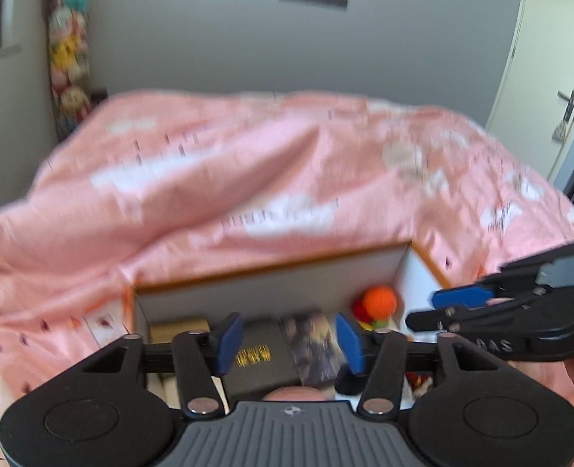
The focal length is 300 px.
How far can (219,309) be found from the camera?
11.01 inches

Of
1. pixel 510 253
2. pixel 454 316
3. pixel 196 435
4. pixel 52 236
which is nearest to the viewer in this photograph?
pixel 196 435

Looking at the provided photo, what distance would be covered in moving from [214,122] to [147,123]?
180 millimetres

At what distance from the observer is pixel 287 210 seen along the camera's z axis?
17.06 inches

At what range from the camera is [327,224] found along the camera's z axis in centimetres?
39.9

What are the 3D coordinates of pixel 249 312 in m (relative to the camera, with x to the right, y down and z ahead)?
(-0.039, 0.081, 0.300)

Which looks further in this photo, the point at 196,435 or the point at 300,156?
the point at 300,156

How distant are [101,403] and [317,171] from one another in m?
0.445

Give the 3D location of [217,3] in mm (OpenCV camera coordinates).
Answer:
(-409, -1353, 1333)

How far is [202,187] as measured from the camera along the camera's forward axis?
40.1 centimetres

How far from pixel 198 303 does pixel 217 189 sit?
0.645 ft

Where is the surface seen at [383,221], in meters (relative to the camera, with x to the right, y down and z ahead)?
(0.139, -0.018, 0.416)

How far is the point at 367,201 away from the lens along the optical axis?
0.430 m

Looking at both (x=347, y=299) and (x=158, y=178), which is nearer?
(x=347, y=299)

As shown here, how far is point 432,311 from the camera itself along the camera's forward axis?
7.32 inches

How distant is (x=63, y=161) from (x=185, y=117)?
32.7 centimetres

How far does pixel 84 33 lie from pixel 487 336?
205.6cm

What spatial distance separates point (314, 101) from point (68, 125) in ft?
5.032

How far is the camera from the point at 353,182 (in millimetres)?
481

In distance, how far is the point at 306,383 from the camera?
0.870ft

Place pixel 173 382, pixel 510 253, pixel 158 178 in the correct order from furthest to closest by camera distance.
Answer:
1. pixel 510 253
2. pixel 158 178
3. pixel 173 382

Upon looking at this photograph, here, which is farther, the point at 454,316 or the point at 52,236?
the point at 52,236

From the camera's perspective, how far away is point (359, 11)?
1458 millimetres
